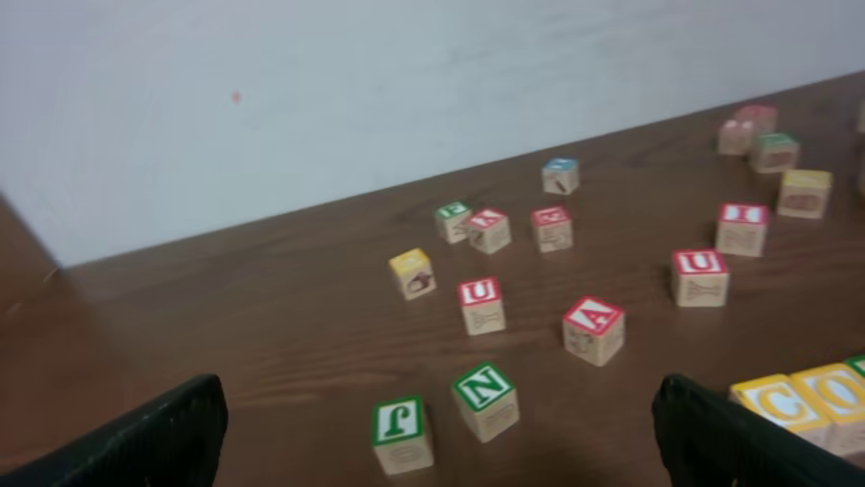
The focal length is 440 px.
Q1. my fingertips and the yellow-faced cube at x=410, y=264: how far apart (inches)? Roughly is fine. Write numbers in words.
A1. Twelve inches

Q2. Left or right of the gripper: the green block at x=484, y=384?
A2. Right

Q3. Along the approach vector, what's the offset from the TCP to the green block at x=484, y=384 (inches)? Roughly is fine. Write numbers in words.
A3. Five inches

